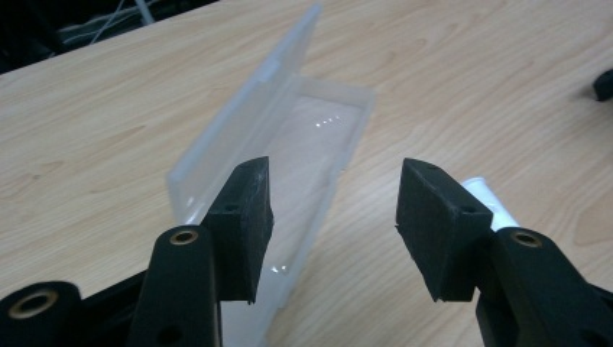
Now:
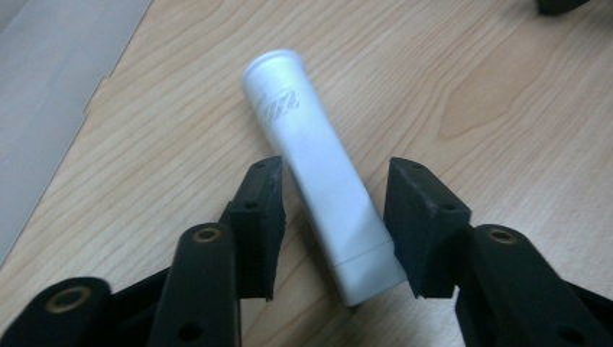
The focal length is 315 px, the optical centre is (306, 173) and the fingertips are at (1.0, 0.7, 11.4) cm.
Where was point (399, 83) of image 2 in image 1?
[541, 202]
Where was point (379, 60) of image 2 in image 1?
[525, 184]
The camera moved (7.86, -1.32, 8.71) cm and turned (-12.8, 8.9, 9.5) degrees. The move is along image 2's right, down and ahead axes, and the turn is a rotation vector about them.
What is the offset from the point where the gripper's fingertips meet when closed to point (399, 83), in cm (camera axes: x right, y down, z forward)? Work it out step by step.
In image 1: (541, 202)
Lens distortion: small
Corrected for the turn = (541, 202) rotated by (12.8, -8.9, -9.5) degrees = (471, 100)
Parallax in x = 471 - 399 = 72 px
Pixels from centre = 471 - 306 = 165 px
Depth = (focal length * move right - pixels from centre * move ahead) / parallax = (315 * 7.86 - 165 * 8.71) / 72 = (2475.9 - 1437.15) / 72 = 1038.75 / 72 = 14.4 cm
Right of the camera = (x - centre x) * depth / focal length = (399 - 306) * 14.4 / 315 = 4.3 cm
Down from the camera = (y - centre y) * depth / focal length = (83 - 173) * 14.4 / 315 = -4.1 cm
From the fingertips = (right, down, depth) - fingertips = (4.3, -4.1, 14.4) - (1.0, 0.7, 11.4) = (3.3, -4.8, 3.0) cm
If I closed now, would that point be between the fingertips? no
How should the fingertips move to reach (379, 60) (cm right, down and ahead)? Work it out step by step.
In image 1: (525, 184)
Lens distortion: small
Corrected for the turn = (525, 184) rotated by (12.8, -8.9, -9.5) degrees = (457, 85)
Parallax in x = 457 - 379 = 78 px
Pixels from centre = 457 - 306 = 151 px
Depth = (focal length * move right - pixels from centre * move ahead) / parallax = (315 * 7.86 - 151 * 8.71) / 78 = (2475.9 - 1315.21) / 78 = 1160.69 / 78 = 14.9 cm
Right of the camera = (x - centre x) * depth / focal length = (379 - 306) * 14.9 / 315 = 3.5 cm
Down from the camera = (y - centre y) * depth / focal length = (60 - 173) * 14.9 / 315 = -5.3 cm
From the fingertips = (right, down, depth) - fingertips = (3.5, -5.3, 14.9) - (1.0, 0.7, 11.4) = (2.5, -6.0, 3.5) cm
If I closed now, would that point be between the fingertips? no
